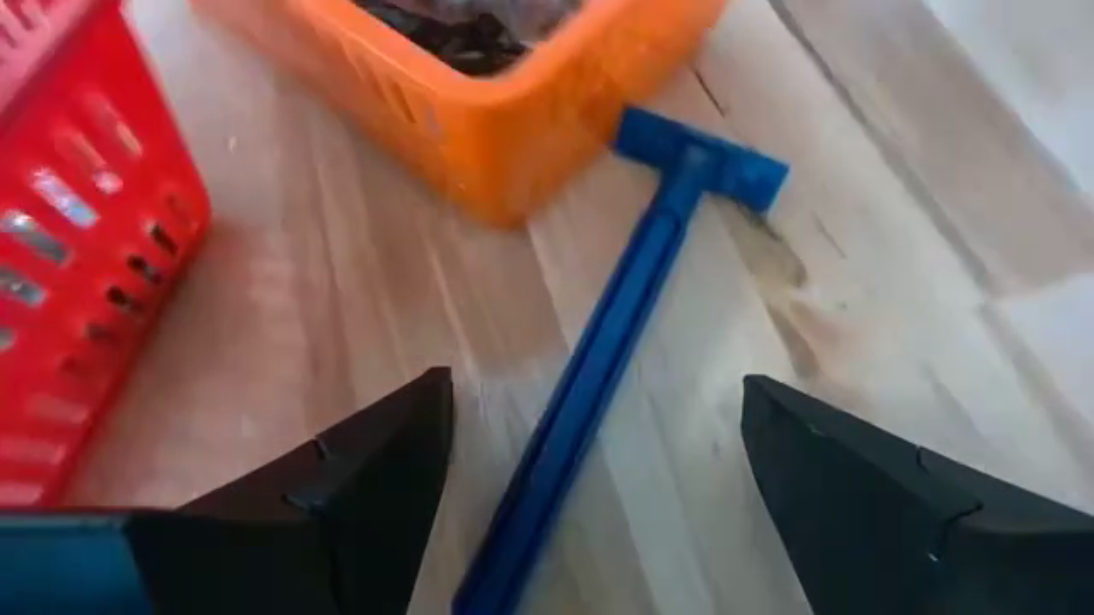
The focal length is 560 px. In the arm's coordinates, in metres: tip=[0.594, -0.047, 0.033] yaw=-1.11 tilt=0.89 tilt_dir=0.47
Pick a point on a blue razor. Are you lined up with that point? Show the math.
Blue razor: pixel (624, 325)
Spot straight below the gripper: (601, 408)
Gap right in the picture: about 0.005 m
Gap up in the picture: about 0.012 m
Picture right, in the arm's axes = (cos(yaw), sin(yaw)) = (cos(-1.11), sin(-1.11)) = (0.445, -0.896)
Picture up, in the arm's axes = (-sin(yaw), cos(yaw)) = (0.896, 0.445)
Move = gap right * picture right + gap up * picture up = 0.005 * (0.445, -0.896) + 0.012 * (0.896, 0.445) = (0.013, 0.001) m
New position = tip + move = (0.594, -0.047) + (0.013, 0.001) = (0.607, -0.046) m
Length of the move = sqrt(0.013^2 + 0.001^2) = 0.013 m
Lined up (within 0.02 m)? 0.013 < 0.02, so yes
